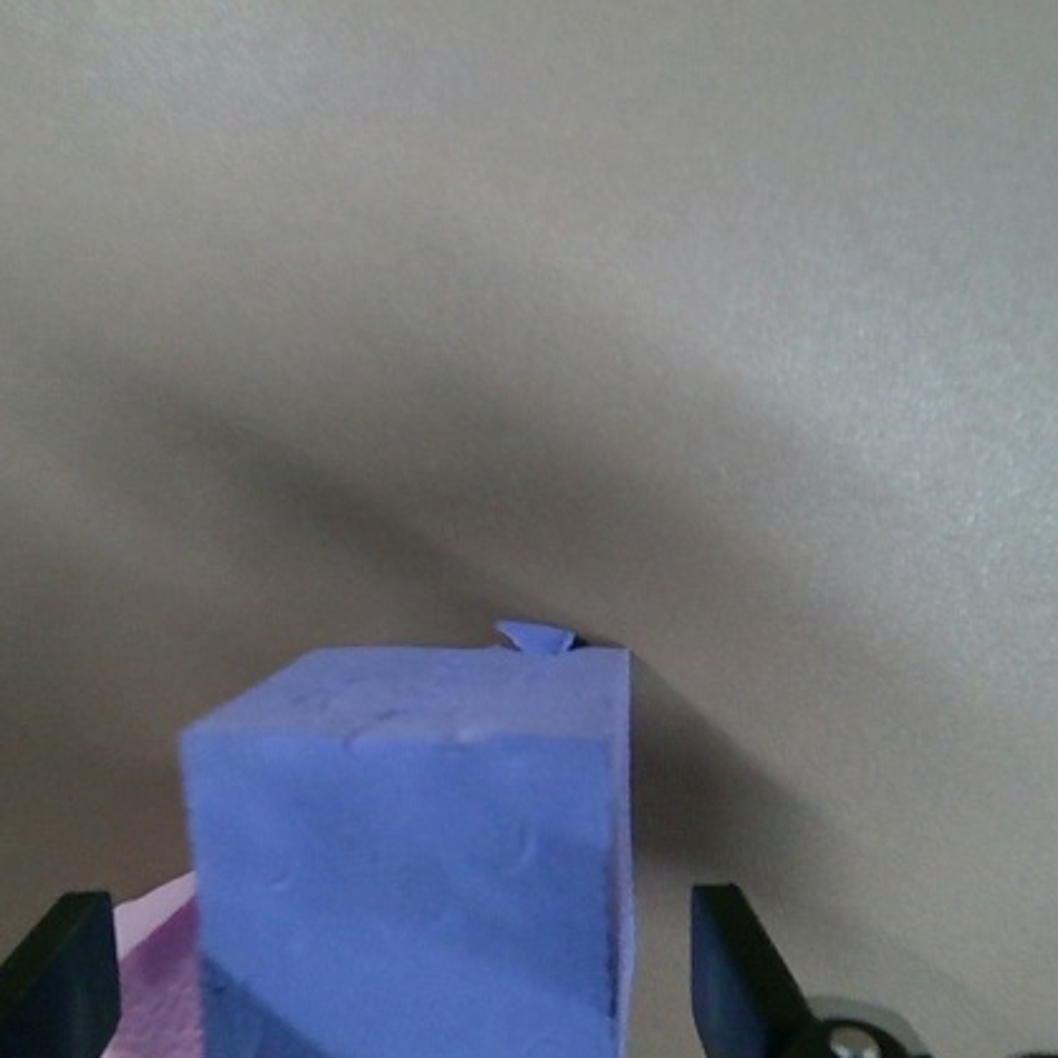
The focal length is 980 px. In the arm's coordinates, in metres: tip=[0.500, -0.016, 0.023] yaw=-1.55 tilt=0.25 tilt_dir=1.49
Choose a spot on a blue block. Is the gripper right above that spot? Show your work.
Blue block: pixel (410, 809)
Going straight down, the gripper lands at: (406, 902)
Offset right in the image ≈ 0.012 m
Offset up in the image ≈ 0.030 m
Image right, in the arm's axes = (cos(yaw), sin(yaw)) = (cos(-1.55), sin(-1.55)) = (0.021, -1.000)
Image up, in the arm's axes = (-sin(yaw), cos(yaw)) = (1.000, 0.021)
Move = offset right · image right + offset up · image up = 0.012 · (0.021, -1.000) + 0.030 · (1.000, 0.021) = (0.030, -0.011) m
Goal = tip + move = (0.500, -0.016) + (0.030, -0.011) = (0.530, -0.027) m
Length of the move = √(0.030² + (-0.011)²) = 0.032 m
Lined up (within 0.02 m)? 0.032 ≥ 0.02, so no
